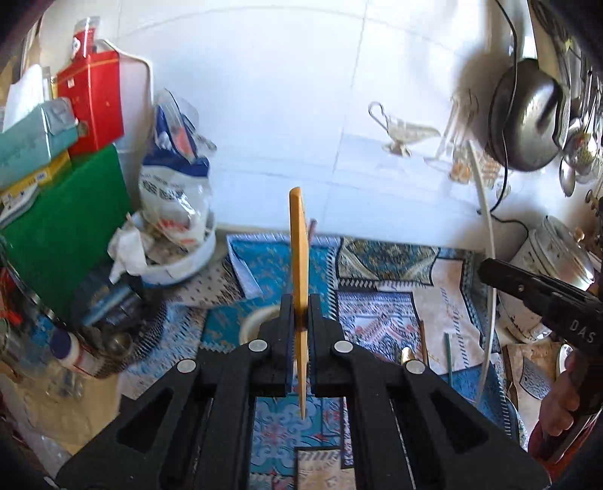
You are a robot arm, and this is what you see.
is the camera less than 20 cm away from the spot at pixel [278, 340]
Yep.
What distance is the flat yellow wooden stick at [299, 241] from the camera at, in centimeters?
10.2 cm.
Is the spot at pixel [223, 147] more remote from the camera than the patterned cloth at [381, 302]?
Nope.
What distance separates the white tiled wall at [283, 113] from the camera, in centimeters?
31.9 cm.
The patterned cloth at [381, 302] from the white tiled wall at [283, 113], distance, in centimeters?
38.5 cm.
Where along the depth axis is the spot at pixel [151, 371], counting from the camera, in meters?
0.267 m.
